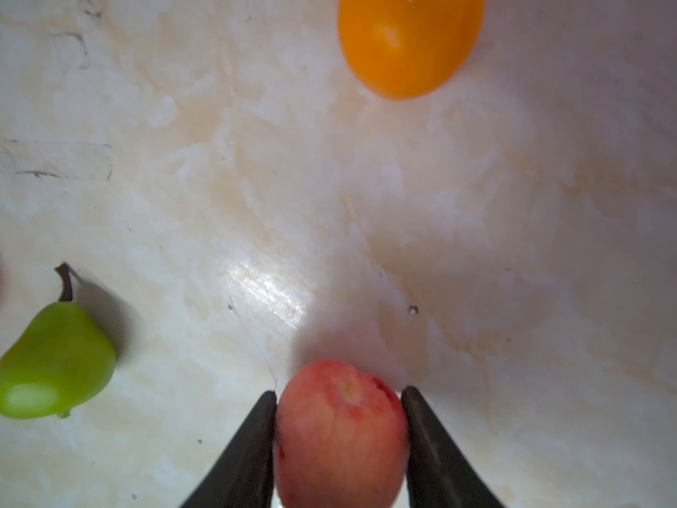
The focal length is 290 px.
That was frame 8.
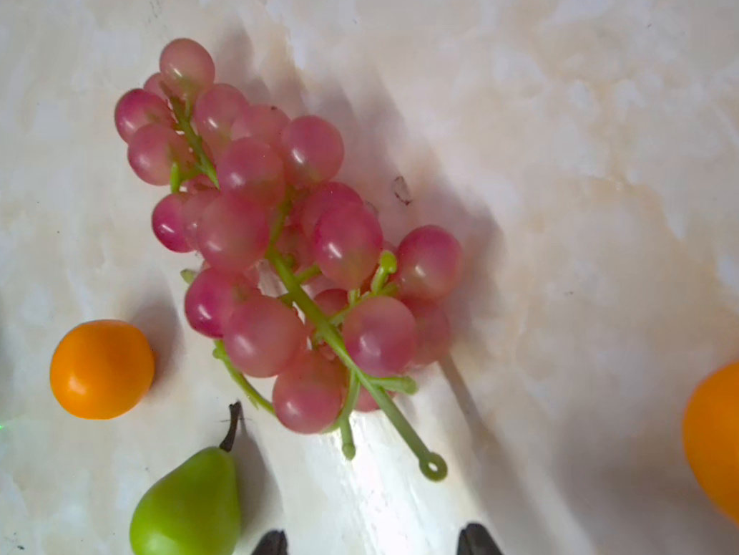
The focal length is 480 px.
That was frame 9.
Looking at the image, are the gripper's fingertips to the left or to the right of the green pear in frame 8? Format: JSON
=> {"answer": "right"}
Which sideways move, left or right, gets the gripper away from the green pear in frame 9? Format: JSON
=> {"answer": "right"}
